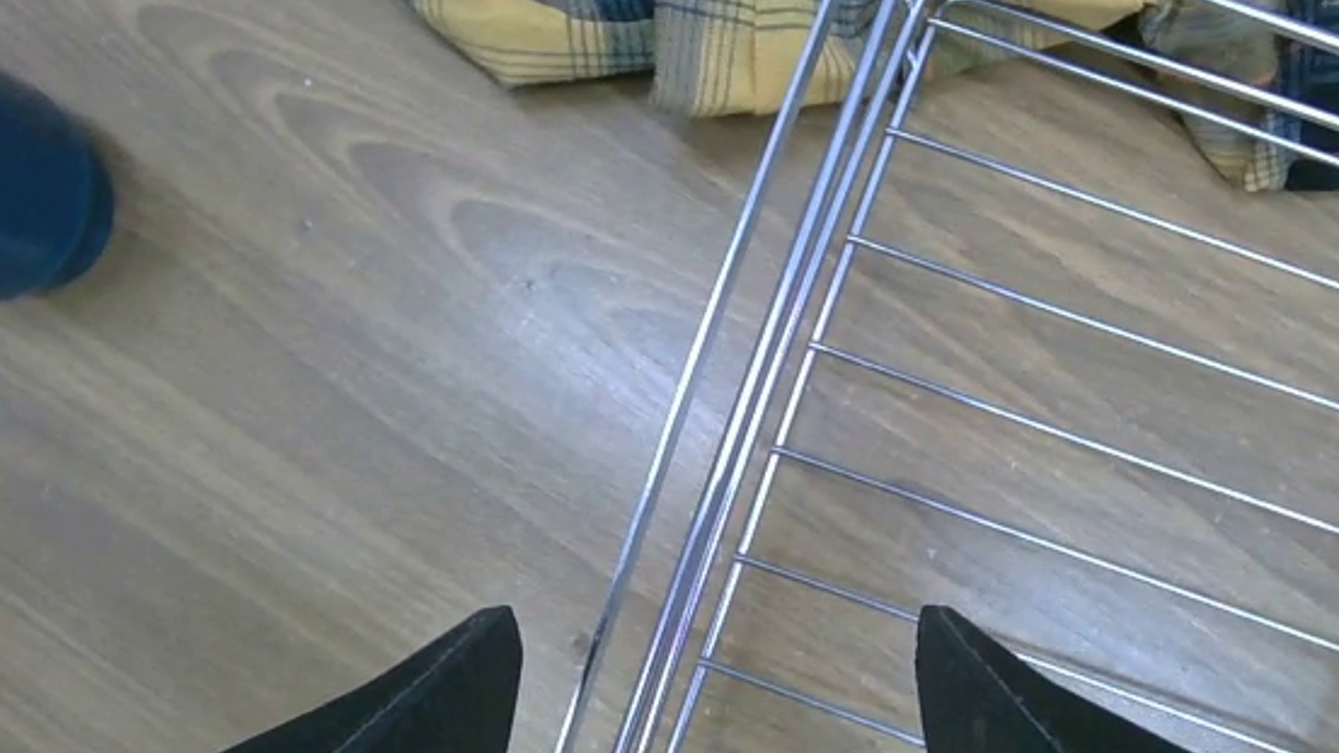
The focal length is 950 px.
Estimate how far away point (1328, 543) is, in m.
0.28
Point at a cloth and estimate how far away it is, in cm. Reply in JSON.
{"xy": [700, 3], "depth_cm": 24.2}
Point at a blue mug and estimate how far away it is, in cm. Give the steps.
Position in the image: (37, 173)
Edges: (42, 95), (42, 289)
Apparent size = 289 - 95 = 194 px
Real size ≈ 5.2 cm
Distance from the camera = focal length × real size / apparent size = 950 × 5.2 / 194 = 25.5 cm
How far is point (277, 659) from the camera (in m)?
0.28
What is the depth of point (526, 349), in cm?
28.1
